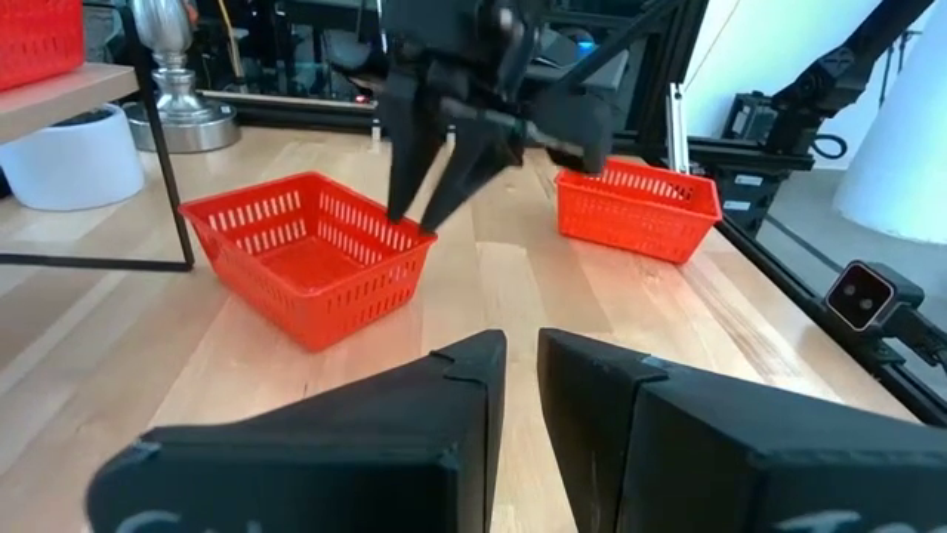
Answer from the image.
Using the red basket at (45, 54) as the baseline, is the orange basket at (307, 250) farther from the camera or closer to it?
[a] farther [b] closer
a
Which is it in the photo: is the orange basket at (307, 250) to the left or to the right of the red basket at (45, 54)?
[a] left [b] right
b
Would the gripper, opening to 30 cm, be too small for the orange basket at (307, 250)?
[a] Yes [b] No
b
